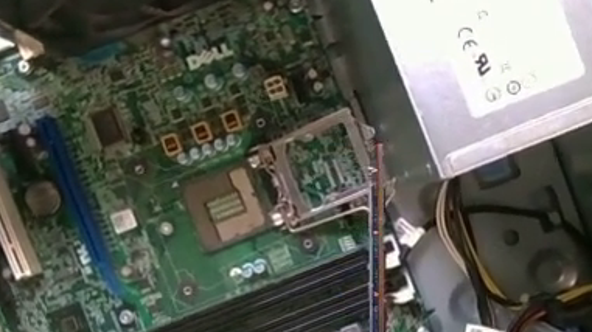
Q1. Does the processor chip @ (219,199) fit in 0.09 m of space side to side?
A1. Yes

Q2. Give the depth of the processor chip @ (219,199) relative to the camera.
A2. 0.354 m

